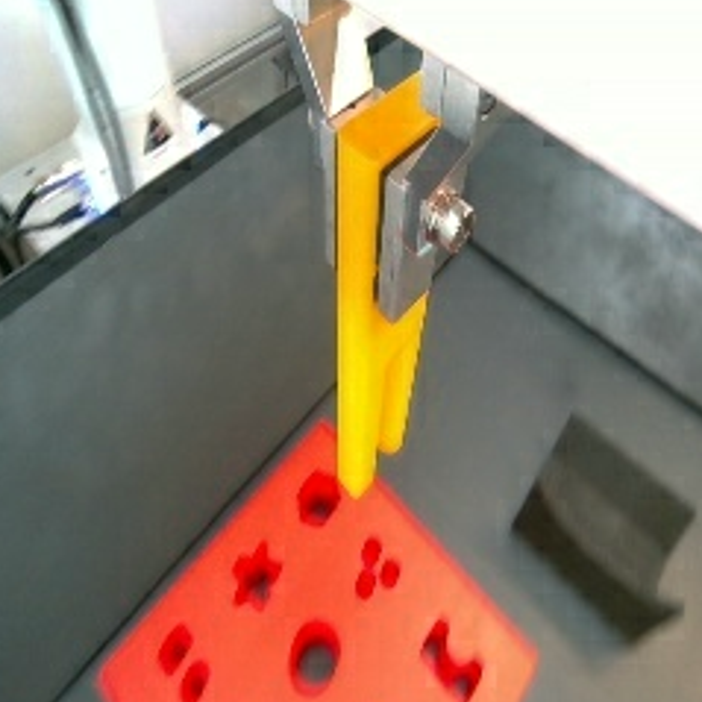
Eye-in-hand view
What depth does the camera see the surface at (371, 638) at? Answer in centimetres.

34.3

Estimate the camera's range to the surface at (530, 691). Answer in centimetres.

37.1

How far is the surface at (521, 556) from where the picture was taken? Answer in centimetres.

42.5

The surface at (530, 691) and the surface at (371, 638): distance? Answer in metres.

0.142

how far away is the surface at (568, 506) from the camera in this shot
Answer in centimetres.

44.1

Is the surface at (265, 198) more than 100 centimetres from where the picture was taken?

Nope.

